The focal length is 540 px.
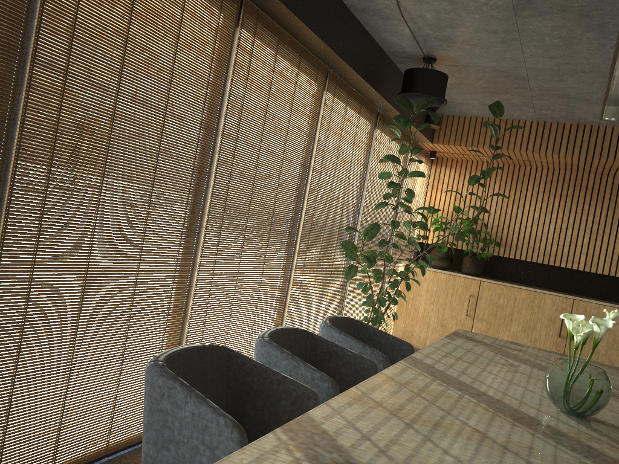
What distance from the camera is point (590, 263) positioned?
26.0ft

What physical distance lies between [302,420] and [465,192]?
7.27 meters

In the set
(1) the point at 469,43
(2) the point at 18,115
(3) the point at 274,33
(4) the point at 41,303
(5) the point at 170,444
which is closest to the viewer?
(5) the point at 170,444

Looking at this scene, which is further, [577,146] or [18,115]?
[577,146]

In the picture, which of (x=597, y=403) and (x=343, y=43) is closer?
(x=597, y=403)

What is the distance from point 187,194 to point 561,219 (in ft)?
20.9

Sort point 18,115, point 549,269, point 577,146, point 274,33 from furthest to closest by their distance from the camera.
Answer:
point 549,269
point 577,146
point 274,33
point 18,115

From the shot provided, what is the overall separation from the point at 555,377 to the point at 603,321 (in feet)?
1.19

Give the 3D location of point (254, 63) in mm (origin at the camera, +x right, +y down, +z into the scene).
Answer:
(-404, -1230, 3917)

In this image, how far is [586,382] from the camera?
2488mm

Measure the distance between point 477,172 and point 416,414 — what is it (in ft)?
22.7

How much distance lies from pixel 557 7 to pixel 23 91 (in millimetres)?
3596

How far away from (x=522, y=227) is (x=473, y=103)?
2.37 metres

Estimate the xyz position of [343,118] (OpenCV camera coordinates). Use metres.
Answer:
(0.34, -1.16, 5.44)

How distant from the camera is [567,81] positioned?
17.8ft

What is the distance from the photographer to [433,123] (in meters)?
7.20

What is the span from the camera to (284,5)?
3.69 meters

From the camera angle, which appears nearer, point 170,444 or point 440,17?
point 170,444

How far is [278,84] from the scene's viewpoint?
4.26m

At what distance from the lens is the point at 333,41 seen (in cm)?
444

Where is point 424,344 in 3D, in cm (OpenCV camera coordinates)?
(173, 170, 811)

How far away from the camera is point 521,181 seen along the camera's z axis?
8.23 meters

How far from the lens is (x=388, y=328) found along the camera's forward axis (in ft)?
26.8
